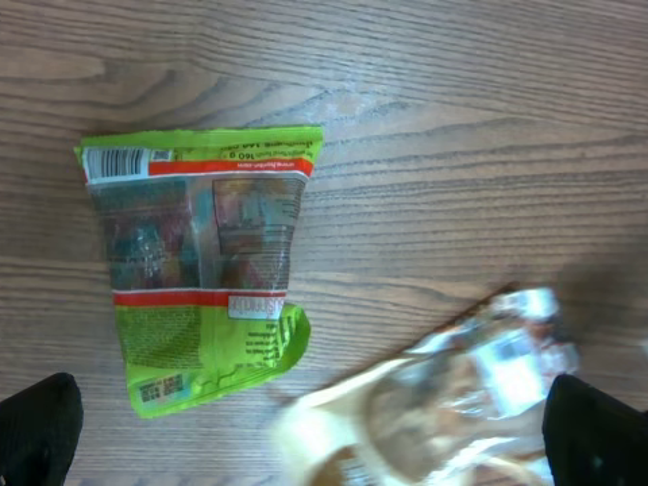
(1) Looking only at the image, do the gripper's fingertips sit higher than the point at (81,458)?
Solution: Yes
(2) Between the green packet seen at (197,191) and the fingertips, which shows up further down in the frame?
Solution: The fingertips
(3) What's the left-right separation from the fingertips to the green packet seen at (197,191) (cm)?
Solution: Left: 5.9 cm
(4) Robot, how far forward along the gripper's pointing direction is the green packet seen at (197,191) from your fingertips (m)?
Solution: 0.162 m
